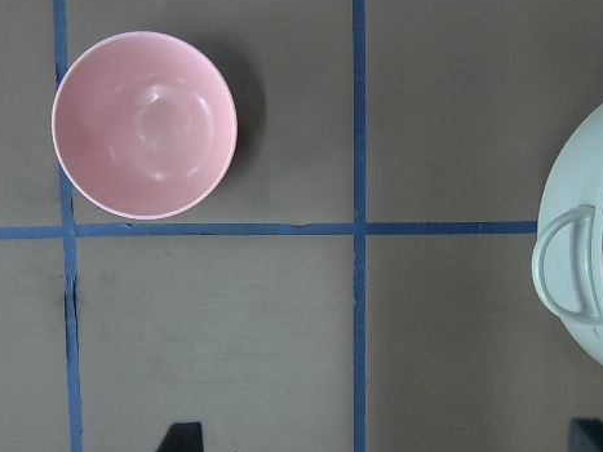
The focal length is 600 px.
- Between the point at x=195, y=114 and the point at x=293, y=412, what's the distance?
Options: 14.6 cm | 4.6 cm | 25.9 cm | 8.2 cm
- 25.9 cm
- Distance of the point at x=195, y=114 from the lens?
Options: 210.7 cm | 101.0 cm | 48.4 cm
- 48.4 cm
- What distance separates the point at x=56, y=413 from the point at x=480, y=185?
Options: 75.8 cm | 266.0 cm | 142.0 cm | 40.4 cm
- 40.4 cm
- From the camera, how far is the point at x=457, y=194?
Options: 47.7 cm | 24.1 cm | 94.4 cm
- 47.7 cm
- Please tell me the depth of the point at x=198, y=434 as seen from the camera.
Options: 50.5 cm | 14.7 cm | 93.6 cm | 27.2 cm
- 14.7 cm
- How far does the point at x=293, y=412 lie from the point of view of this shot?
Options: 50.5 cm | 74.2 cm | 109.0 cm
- 50.5 cm
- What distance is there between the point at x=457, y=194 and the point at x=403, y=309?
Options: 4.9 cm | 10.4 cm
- 10.4 cm
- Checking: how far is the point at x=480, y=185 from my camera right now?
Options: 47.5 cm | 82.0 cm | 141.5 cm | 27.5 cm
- 47.5 cm
